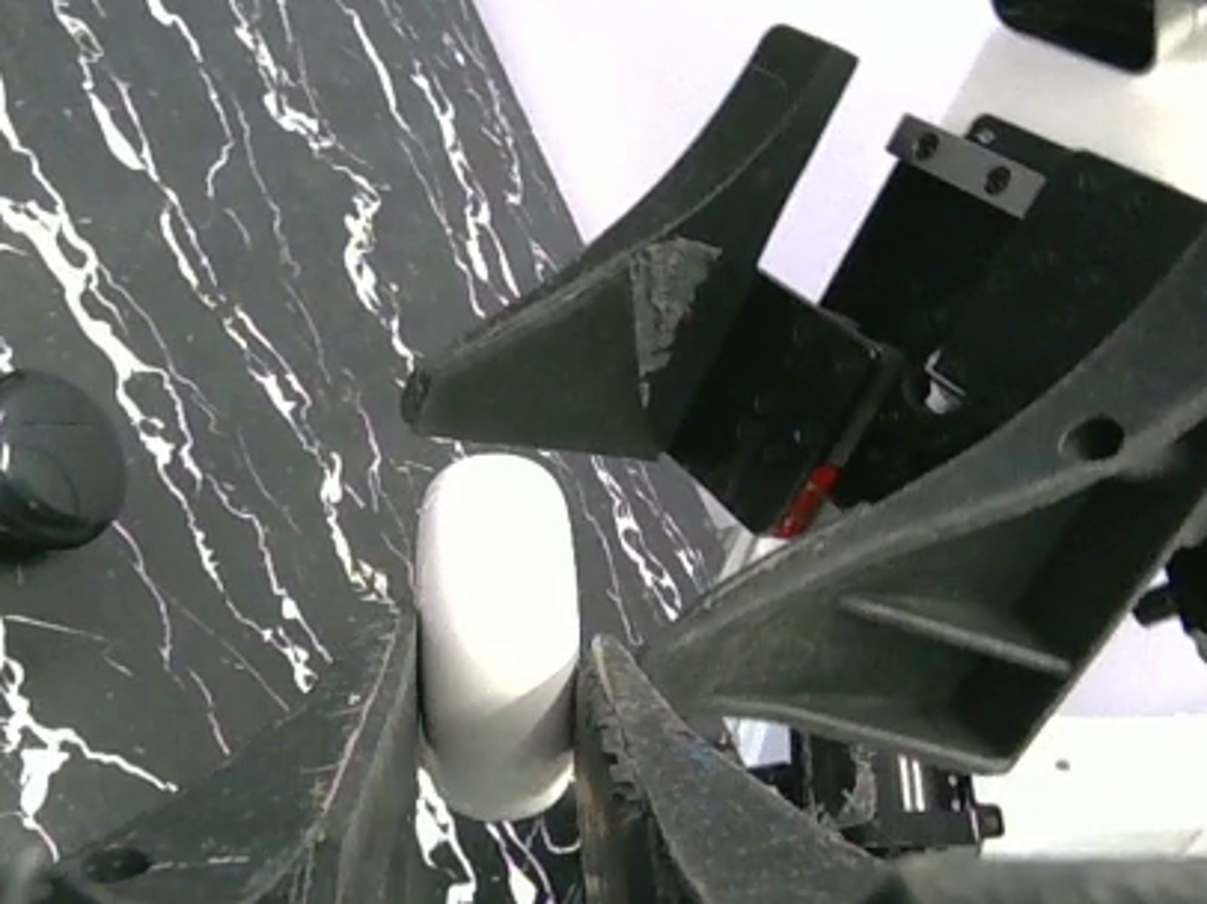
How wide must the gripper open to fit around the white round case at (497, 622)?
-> 1.9 centimeters
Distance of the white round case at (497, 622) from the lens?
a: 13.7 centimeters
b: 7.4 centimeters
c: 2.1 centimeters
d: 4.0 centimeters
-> a
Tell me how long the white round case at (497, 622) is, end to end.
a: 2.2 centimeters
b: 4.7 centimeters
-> b
